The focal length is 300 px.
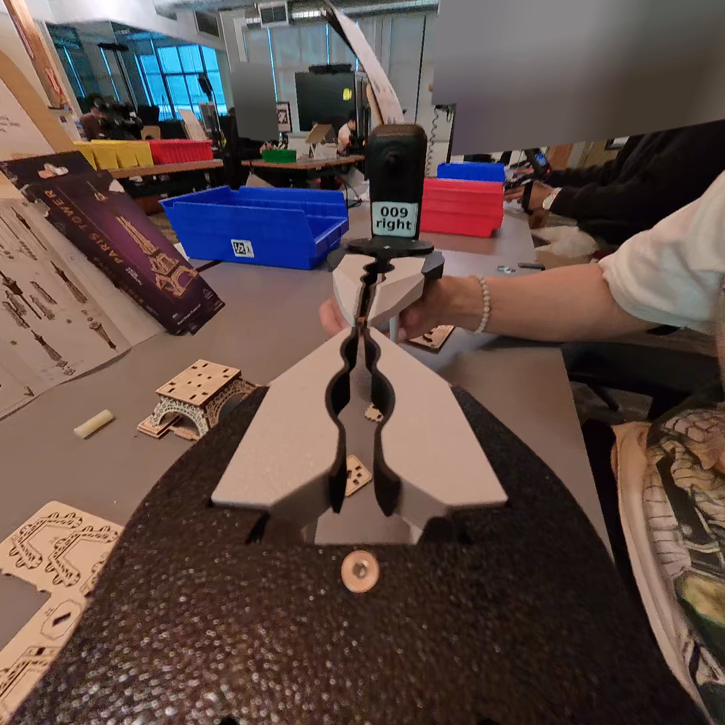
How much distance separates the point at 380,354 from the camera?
11.4cm

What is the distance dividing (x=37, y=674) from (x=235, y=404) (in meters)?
0.181

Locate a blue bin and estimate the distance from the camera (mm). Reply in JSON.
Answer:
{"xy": [255, 227], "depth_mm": 528}

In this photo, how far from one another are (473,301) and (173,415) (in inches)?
12.10

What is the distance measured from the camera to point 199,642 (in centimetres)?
4.2

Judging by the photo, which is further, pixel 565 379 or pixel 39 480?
pixel 565 379

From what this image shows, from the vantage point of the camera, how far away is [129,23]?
4873 mm

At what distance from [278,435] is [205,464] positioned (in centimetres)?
1.8

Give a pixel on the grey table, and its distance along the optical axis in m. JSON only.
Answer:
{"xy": [510, 392], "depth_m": 0.299}

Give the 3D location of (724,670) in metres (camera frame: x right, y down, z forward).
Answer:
(0.198, 0.168, 0.166)

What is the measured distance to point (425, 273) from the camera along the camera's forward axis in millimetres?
199

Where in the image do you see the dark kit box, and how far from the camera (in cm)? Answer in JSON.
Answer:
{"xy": [118, 243], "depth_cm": 34.1}

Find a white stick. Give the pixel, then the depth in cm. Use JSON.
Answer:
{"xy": [94, 423], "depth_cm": 25.4}

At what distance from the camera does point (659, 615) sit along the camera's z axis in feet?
0.654

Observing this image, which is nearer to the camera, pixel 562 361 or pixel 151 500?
pixel 151 500

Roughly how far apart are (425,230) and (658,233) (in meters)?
0.578

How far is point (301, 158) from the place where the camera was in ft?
10.925

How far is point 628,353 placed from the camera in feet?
1.250

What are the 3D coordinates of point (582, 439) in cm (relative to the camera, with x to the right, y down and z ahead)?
(18.3, 6.4, 25.4)

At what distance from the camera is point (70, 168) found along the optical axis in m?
0.331

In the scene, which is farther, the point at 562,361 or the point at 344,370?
the point at 562,361
